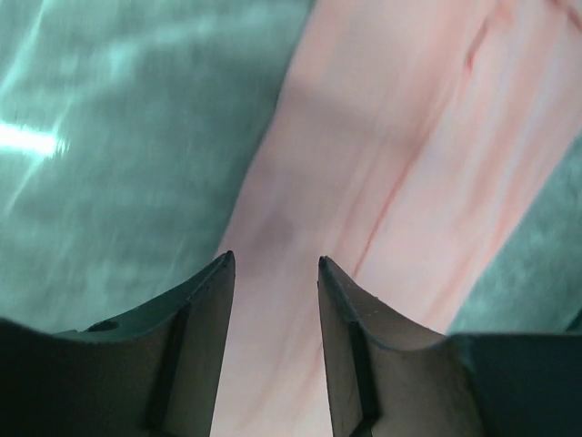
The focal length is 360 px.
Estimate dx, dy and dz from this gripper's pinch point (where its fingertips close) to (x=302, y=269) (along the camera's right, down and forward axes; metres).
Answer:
(0.014, 0.013, 0.071)

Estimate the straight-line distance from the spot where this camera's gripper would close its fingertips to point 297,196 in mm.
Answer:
58

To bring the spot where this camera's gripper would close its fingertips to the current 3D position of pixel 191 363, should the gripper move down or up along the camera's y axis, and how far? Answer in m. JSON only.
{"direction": "down", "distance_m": 0.018}

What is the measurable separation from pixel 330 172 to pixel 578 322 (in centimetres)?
40.4

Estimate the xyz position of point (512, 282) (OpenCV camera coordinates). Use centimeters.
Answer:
(20.2, 5.6, 31.9)

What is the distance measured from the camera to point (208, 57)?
0.15m

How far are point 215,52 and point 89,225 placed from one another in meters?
0.10

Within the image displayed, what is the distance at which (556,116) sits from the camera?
24.7cm

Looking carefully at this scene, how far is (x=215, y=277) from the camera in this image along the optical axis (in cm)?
11.3

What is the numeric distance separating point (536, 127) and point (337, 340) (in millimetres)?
240

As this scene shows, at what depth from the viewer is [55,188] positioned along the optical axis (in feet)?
0.49

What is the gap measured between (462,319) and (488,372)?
321 millimetres

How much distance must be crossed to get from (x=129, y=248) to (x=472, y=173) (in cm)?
21.7

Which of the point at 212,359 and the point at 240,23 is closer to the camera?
the point at 212,359

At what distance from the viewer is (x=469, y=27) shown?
19.1cm

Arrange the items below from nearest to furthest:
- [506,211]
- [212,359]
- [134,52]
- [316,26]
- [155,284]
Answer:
[212,359]
[134,52]
[316,26]
[155,284]
[506,211]

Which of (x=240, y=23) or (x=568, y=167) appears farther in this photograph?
(x=568, y=167)

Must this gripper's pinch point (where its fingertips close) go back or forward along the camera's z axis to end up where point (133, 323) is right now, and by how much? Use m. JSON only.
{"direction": "back", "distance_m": 0.074}

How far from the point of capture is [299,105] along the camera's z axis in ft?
0.57

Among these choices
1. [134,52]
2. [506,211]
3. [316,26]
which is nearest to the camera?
[134,52]

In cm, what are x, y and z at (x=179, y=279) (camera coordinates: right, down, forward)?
(-5.9, 3.1, 19.2)

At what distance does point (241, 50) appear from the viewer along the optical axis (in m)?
0.15

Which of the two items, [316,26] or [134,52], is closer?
[134,52]

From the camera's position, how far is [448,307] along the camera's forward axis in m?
0.30

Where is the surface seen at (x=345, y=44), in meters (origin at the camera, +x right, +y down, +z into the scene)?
(0.027, -0.084, 0.169)

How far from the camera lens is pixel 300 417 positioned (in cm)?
28.7

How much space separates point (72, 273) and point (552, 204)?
0.34 m
